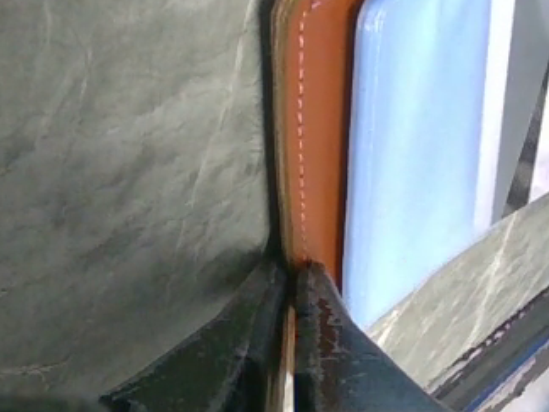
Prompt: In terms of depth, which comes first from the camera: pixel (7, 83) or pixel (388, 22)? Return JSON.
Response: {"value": "pixel (7, 83)"}

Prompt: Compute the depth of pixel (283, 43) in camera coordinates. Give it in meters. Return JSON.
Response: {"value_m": 0.110}

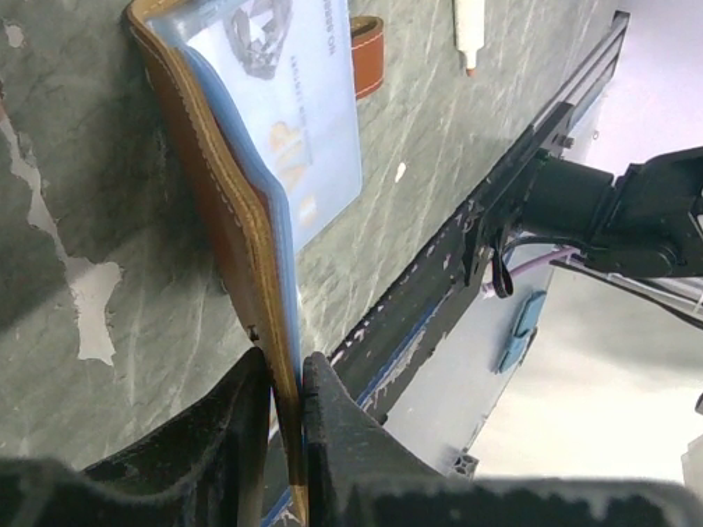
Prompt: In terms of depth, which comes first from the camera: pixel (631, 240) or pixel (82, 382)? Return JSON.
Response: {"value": "pixel (82, 382)"}

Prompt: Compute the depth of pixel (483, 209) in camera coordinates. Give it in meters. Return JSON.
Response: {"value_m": 0.427}

